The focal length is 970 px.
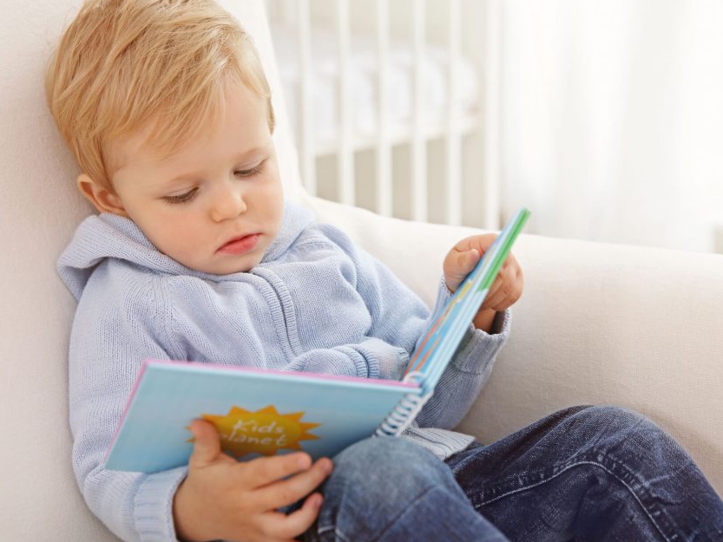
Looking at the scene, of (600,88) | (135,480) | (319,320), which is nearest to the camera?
(135,480)

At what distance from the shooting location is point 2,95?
86cm

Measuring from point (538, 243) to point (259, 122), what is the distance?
35 centimetres

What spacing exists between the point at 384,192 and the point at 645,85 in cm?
54

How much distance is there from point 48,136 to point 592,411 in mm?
546

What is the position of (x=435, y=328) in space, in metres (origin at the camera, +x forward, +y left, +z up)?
(0.82, -0.06, -0.05)

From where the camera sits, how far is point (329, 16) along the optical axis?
2161 millimetres

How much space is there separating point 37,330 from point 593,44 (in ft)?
4.88

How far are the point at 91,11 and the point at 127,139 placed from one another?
12 cm

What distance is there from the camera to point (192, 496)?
2.30 ft

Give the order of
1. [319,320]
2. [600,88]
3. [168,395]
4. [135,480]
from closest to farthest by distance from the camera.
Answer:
1. [168,395]
2. [135,480]
3. [319,320]
4. [600,88]

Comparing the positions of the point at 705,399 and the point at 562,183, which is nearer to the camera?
the point at 705,399

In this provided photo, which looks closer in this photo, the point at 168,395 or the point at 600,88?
the point at 168,395

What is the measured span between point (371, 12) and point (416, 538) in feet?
5.35

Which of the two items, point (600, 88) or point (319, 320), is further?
point (600, 88)

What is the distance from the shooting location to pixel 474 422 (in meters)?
1.00

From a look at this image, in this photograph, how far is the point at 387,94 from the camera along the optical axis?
1.87 m

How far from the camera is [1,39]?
2.84 feet

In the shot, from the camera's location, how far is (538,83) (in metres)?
2.18

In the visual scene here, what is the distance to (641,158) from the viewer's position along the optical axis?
1926 mm

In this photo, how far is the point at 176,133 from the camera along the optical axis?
2.65 feet

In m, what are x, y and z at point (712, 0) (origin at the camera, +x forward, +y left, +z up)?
(1.80, -0.65, 0.50)

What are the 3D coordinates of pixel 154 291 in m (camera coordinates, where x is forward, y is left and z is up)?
(0.84, 0.18, -0.02)
